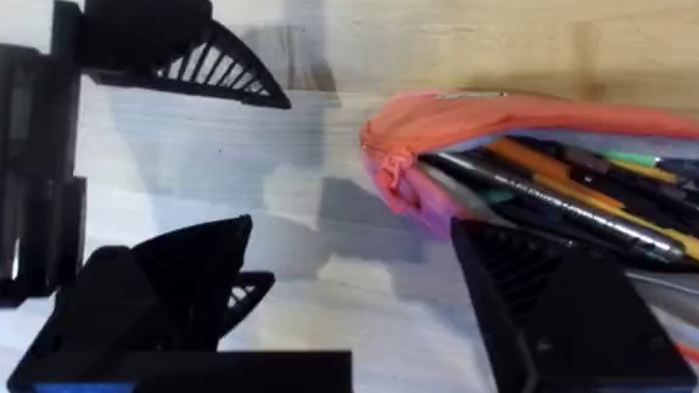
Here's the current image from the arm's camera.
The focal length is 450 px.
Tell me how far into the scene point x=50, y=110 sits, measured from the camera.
0.173 m

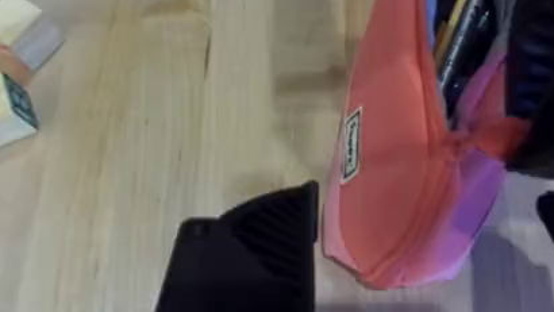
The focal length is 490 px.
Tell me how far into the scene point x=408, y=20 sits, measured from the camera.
0.216 m

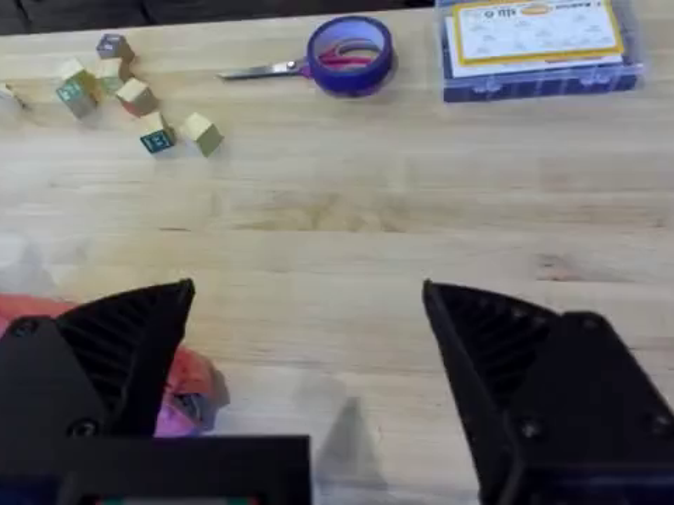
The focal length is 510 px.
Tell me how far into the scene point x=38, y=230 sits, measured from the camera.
0.549 m

